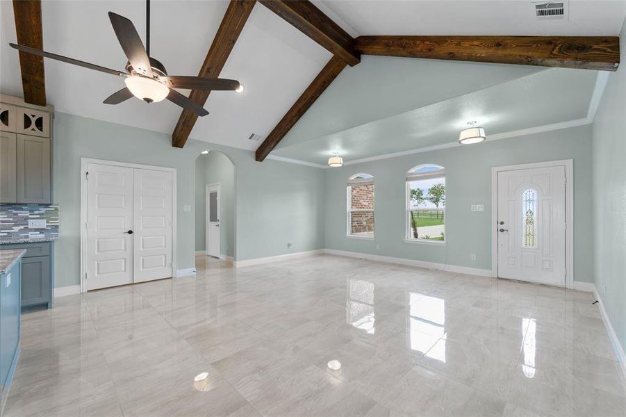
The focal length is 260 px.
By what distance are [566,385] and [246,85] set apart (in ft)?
17.0

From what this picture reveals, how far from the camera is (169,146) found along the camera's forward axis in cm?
525

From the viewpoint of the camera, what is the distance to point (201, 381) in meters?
2.01

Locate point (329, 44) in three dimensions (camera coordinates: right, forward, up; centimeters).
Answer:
(22, 348, 217)

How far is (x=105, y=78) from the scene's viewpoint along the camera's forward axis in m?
3.83

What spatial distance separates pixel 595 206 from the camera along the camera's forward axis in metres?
3.86

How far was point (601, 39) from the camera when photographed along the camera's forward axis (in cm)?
235

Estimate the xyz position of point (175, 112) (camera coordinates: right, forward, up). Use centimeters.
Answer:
(-252, 482, 175)

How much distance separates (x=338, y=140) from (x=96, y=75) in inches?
159

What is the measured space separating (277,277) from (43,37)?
4698mm

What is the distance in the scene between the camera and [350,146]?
595cm

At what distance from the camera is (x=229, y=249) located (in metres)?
7.05

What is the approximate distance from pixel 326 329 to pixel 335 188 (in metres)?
5.55

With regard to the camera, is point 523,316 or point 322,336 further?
point 523,316

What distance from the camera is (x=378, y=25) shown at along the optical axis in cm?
323

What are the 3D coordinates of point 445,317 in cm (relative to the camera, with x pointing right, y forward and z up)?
(162, 322, -133)

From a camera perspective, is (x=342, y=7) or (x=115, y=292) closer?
(x=342, y=7)

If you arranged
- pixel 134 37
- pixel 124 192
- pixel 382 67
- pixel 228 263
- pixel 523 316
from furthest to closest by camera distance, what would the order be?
pixel 228 263
pixel 124 192
pixel 382 67
pixel 523 316
pixel 134 37

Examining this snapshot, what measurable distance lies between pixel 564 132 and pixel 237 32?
5.41m

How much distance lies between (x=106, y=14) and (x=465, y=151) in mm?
6241

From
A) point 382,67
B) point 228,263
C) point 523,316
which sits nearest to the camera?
point 523,316

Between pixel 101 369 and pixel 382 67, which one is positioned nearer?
pixel 101 369

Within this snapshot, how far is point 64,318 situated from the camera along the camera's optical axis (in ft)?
10.6
